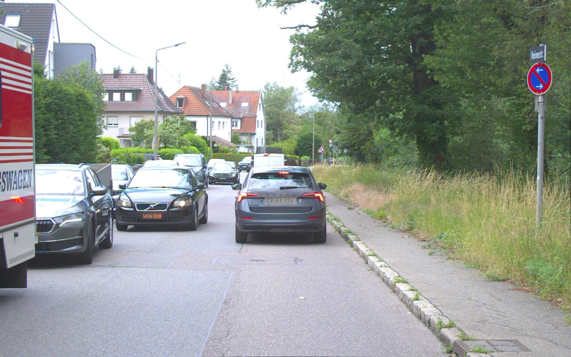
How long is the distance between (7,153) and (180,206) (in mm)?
11881

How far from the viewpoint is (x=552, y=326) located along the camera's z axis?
29.9 ft

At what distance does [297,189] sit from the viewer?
18.2 m

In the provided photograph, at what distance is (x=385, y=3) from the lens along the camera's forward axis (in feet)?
115

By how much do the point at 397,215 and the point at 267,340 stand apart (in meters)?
17.0

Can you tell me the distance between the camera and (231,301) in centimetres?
1141

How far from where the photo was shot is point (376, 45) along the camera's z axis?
34.4 metres

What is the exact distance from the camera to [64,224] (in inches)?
562

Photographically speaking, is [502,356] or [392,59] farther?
[392,59]

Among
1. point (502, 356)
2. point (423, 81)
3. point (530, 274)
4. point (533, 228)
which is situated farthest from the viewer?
point (423, 81)

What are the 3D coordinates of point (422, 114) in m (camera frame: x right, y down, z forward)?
(4.71, -2.03, 34.56)

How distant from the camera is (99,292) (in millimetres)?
11761

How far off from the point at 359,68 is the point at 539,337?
25.9m

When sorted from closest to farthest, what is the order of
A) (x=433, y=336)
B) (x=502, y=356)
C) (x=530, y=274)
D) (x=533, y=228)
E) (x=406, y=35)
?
(x=502, y=356)
(x=433, y=336)
(x=530, y=274)
(x=533, y=228)
(x=406, y=35)

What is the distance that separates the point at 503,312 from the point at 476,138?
100 ft

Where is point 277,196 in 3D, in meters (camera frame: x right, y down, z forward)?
(-0.11, 0.38, 18.08)

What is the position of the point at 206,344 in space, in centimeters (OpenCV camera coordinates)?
(-65, 143, 865)

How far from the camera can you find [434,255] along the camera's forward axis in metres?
15.9

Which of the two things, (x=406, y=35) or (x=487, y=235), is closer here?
(x=487, y=235)

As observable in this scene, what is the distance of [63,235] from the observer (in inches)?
555

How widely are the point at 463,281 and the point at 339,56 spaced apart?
23954 mm

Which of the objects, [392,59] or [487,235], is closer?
[487,235]

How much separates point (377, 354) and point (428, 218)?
478 inches
